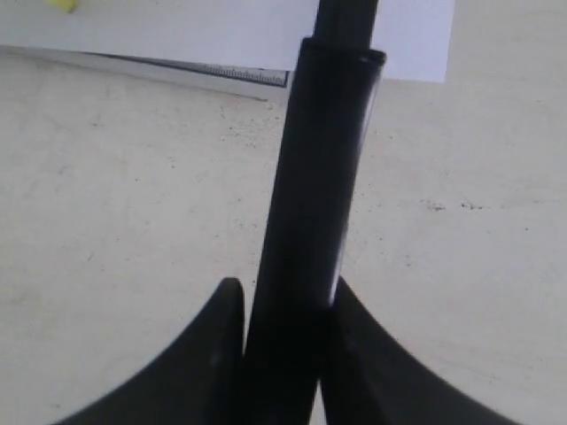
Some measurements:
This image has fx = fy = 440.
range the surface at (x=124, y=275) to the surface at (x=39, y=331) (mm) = 52
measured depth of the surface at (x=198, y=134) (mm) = 200
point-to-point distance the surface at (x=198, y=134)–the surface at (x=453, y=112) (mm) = 114
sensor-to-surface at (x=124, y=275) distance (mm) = 211
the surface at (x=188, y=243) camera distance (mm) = 207
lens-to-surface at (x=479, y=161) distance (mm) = 196
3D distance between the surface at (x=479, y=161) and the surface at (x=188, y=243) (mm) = 138
